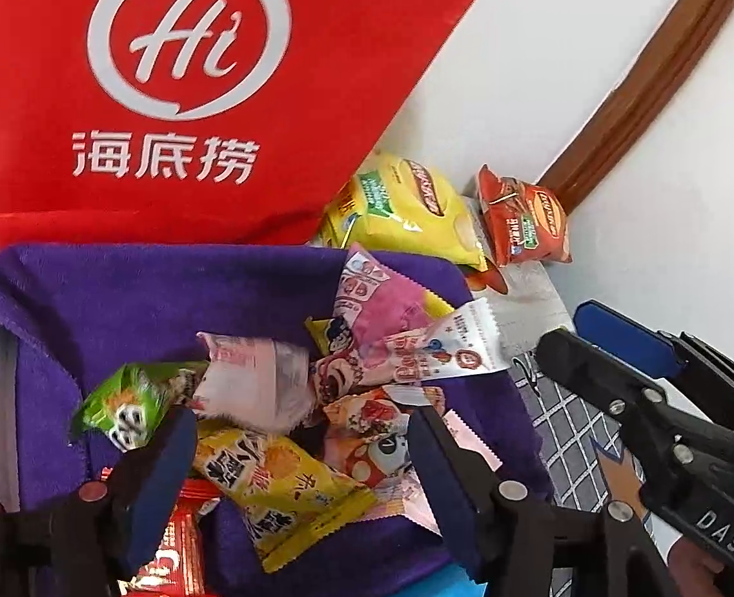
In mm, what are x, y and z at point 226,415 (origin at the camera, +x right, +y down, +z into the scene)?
(-65, 56, 174)

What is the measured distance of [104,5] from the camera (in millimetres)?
92

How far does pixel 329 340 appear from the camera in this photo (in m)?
0.245

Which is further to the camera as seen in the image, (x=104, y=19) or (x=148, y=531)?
(x=104, y=19)

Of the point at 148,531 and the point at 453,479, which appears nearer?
the point at 148,531

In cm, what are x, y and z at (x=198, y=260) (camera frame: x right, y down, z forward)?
(-9.7, -2.2, 21.4)

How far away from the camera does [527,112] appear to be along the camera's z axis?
44.4cm

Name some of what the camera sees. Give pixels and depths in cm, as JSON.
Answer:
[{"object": "purple cloth", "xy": [155, 294], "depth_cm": 20.7}, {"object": "yellow packet", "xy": [284, 482], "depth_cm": 15.0}, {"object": "green packet", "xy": [129, 398], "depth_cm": 13.2}, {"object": "red paper bag", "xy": [181, 75], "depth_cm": 13.5}]

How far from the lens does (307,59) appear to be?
0.153 metres

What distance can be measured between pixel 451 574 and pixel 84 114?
282 millimetres

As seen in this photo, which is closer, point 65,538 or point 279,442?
point 65,538

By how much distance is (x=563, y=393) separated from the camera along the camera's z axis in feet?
1.241

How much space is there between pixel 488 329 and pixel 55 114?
0.716 ft

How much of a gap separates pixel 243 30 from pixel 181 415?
0.480 ft

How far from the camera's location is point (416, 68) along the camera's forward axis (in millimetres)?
173

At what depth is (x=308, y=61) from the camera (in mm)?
153

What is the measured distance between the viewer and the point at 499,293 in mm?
419

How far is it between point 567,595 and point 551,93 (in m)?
0.550
